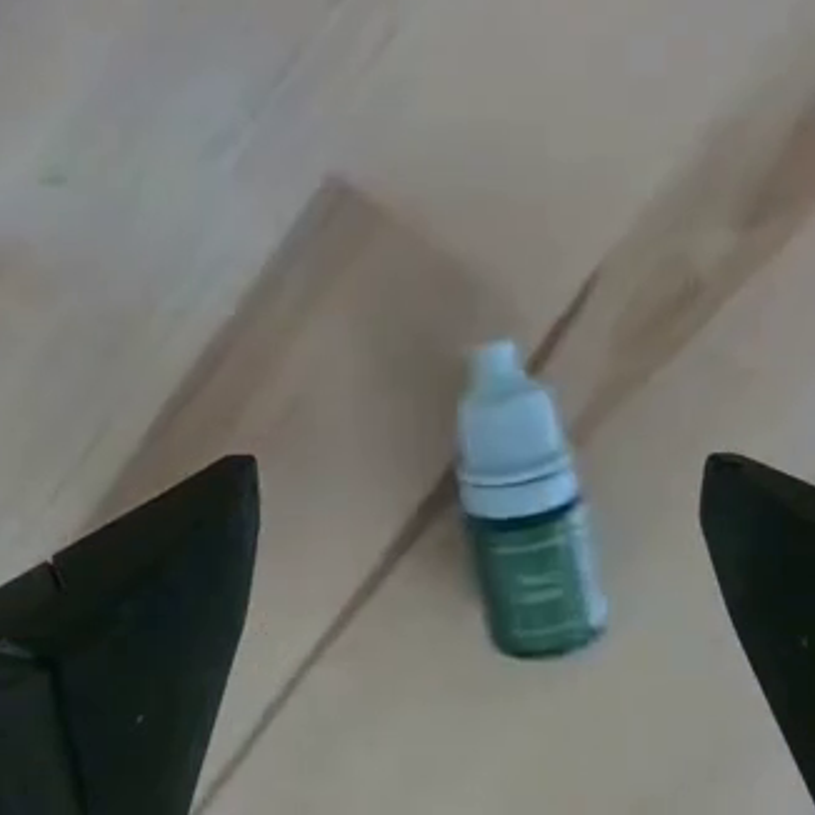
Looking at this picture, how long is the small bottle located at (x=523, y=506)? It's 4.9 centimetres long.
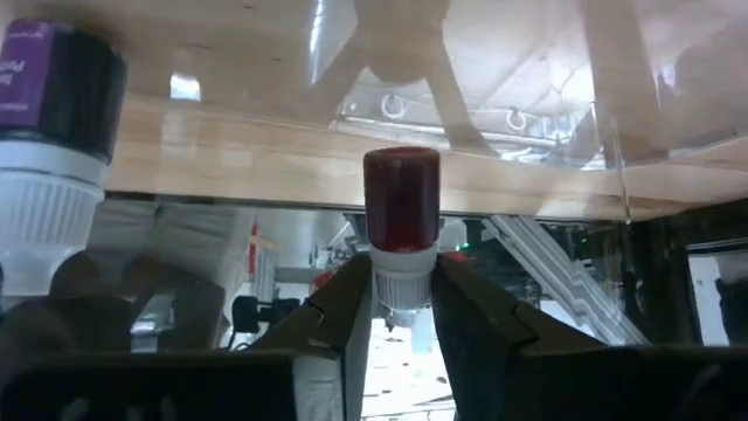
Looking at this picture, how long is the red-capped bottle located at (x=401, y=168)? It's 4.0 centimetres long.
